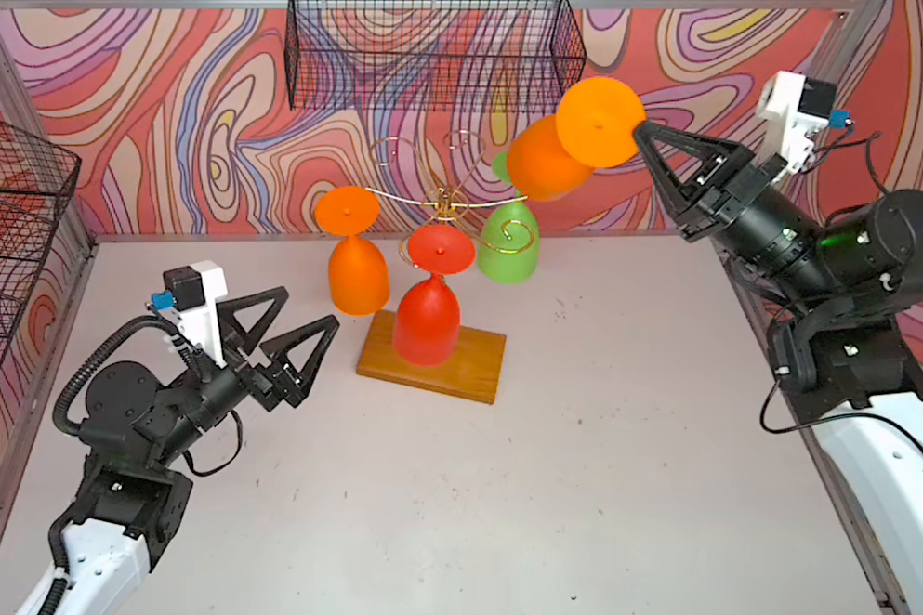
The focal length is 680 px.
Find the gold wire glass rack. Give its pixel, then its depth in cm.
(463, 150), 116.0 cm
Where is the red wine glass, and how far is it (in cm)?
(427, 311), 79.9 cm
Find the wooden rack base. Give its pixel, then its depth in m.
(475, 369), 1.043 m
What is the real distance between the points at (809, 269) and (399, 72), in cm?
69.3
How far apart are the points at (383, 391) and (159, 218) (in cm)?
54.9
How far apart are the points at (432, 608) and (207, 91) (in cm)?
81.6
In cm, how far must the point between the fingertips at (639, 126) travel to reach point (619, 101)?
2.6
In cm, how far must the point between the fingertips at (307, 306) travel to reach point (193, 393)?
13.9
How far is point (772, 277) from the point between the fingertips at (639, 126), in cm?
16.0
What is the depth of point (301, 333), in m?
0.616
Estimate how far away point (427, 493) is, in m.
0.923
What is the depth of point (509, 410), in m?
1.017
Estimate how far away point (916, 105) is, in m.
0.860
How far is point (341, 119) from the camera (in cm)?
111.2
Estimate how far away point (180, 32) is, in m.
0.991
